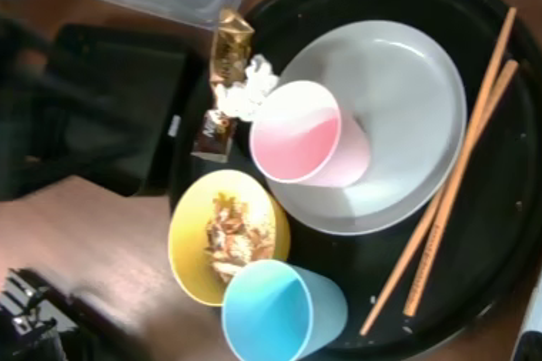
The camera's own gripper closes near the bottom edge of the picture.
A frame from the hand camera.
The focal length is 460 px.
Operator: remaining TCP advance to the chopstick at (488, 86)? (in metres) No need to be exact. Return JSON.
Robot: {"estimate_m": 0.27}
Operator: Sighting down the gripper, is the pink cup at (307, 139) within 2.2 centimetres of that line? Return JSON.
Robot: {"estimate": false}
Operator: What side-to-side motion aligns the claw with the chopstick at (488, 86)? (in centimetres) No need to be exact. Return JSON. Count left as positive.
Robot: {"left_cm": -15}
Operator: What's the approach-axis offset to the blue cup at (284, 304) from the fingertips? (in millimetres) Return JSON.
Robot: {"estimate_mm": 237}
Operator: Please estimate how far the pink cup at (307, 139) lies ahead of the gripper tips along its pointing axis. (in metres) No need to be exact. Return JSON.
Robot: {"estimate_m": 0.28}
